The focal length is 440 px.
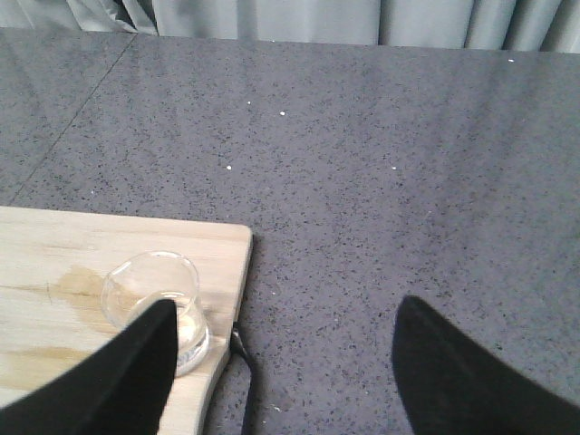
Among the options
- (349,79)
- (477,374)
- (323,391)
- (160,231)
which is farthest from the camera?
(349,79)

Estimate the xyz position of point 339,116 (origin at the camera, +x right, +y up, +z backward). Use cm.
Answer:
(4.9, 9.8, -47.3)

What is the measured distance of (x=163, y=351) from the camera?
3.91 inches

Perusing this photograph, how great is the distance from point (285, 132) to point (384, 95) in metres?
0.130

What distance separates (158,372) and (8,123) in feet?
1.530

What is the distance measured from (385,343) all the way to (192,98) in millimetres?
341

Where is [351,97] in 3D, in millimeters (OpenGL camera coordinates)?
(65, 124, -498)

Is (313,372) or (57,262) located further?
(57,262)

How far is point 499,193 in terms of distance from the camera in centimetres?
39.0

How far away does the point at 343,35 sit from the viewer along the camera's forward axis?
0.581 metres

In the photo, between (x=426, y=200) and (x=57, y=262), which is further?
(x=426, y=200)

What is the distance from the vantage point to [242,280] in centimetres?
30.7

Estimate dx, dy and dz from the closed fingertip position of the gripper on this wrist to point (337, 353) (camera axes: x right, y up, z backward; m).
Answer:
(0.028, -0.062, -0.170)

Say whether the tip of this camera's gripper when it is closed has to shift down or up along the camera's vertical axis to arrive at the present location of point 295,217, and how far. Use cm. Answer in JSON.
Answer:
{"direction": "up", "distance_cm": 2.4}

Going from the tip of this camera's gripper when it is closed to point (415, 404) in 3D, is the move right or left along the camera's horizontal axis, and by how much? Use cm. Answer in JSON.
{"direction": "right", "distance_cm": 2.7}

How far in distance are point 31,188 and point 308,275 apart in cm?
25.9

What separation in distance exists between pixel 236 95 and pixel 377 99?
15.8cm

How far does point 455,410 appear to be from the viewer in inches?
3.24

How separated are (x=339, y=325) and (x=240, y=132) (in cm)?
23.4

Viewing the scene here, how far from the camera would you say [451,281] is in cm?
32.6

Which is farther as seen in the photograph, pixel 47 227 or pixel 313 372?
pixel 47 227

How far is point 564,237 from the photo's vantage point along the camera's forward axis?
0.355 m

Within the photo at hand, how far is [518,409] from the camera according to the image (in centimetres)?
6.8

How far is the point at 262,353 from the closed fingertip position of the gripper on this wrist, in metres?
0.182

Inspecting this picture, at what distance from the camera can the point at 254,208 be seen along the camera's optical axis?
37.7 centimetres

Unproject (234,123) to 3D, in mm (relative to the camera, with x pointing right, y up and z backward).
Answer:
(-62, 88, -464)

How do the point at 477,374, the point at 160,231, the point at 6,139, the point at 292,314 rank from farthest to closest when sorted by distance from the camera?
the point at 6,139 → the point at 160,231 → the point at 292,314 → the point at 477,374
